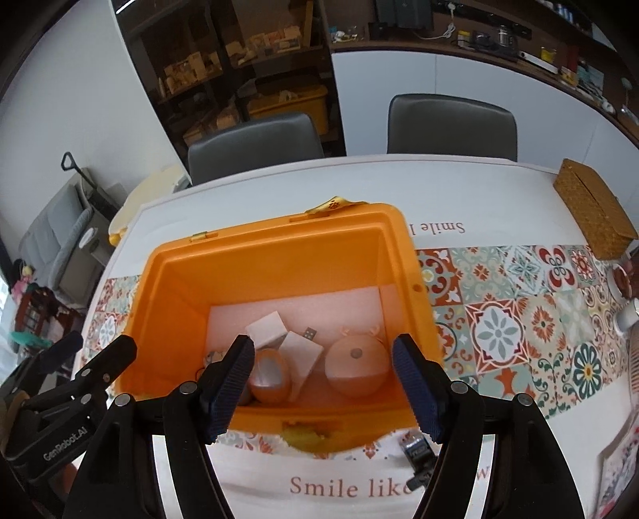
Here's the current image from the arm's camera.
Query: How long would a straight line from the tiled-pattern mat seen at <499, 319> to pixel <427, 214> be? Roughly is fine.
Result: 221 mm
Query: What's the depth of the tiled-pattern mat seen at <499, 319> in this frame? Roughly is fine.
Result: 280 mm
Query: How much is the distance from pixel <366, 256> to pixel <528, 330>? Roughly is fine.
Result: 270 mm
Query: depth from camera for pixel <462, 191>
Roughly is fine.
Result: 427 mm
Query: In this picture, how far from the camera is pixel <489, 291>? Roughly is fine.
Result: 306 mm
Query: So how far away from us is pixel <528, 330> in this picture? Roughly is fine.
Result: 259 mm
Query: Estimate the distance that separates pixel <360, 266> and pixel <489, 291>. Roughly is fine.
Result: 207 mm
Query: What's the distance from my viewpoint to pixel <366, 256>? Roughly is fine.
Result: 270 mm
